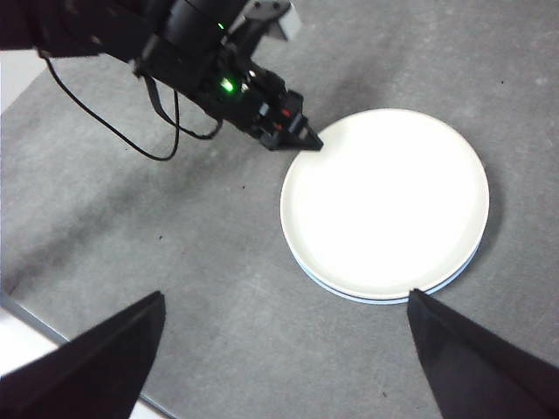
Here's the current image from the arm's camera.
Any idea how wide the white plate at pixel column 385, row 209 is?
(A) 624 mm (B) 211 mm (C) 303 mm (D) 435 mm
B
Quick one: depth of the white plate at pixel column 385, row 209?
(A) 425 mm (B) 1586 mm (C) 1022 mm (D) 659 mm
A
